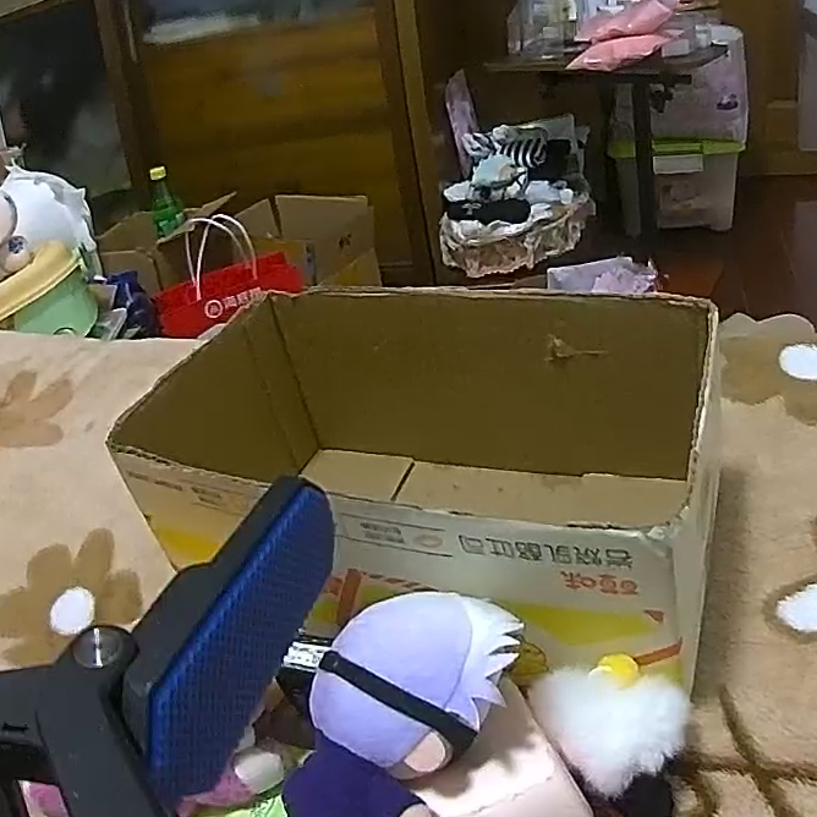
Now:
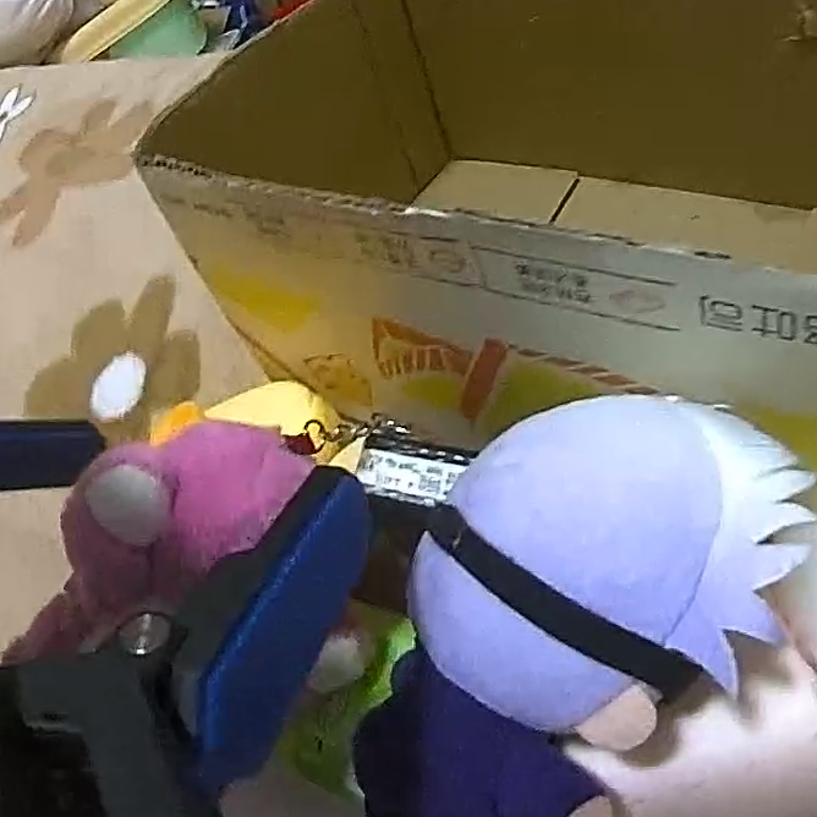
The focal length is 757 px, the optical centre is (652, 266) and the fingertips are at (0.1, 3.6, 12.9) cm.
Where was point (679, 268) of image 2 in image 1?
[445, 521]
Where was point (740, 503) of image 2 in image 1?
[482, 637]
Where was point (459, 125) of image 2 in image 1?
[324, 425]
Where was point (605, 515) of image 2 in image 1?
[411, 644]
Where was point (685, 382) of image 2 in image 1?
[463, 587]
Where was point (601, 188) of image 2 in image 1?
[429, 470]
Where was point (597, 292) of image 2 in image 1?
[406, 537]
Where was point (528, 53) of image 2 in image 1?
[372, 374]
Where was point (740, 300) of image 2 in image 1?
[480, 536]
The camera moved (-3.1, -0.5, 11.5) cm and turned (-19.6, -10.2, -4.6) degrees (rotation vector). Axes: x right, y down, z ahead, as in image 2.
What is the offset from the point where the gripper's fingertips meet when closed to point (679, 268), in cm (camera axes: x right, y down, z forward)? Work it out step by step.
Match in image 1: (445, 521)
Lens distortion: too large to triangulate
Estimated depth ~ 13.2 cm
Right of the camera = (x - centre x) * depth / focal length = (679 - 652) * 13.2 / 757 = 0.5 cm
Down from the camera = (y - centre y) * depth / focal length = (268 - 266) * 13.2 / 757 = 0.0 cm
From the fingertips = (right, down, depth) - fingertips = (0.5, 0.0, 13.2) - (0.1, 3.6, 12.9) = (0.4, -3.6, 0.3) cm
If I closed now, would that point be between the fingertips? no
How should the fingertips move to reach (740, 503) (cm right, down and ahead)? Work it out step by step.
Match in image 1: (482, 637)
Lens distortion: too large to triangulate
Estimated depth ~ 11.3 cm
Right of the camera ~ 1.4 cm
Down from the camera ~ 3.7 cm
From the fingertips = (right, down, depth) - fingertips = (1.4, 3.7, 11.3) - (0.1, 3.6, 12.9) = (1.3, 0.1, -1.6) cm
If I closed now, would that point be between the fingertips? yes
